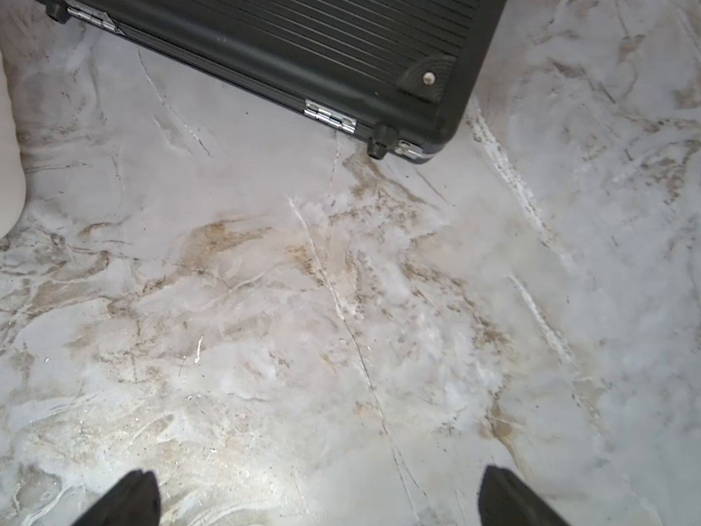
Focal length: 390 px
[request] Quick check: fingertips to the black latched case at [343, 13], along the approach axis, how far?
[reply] around 18.2 cm
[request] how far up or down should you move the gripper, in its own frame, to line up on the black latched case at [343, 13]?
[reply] up by 10.6 cm
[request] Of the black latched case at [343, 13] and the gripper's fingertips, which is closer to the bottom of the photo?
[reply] the gripper's fingertips
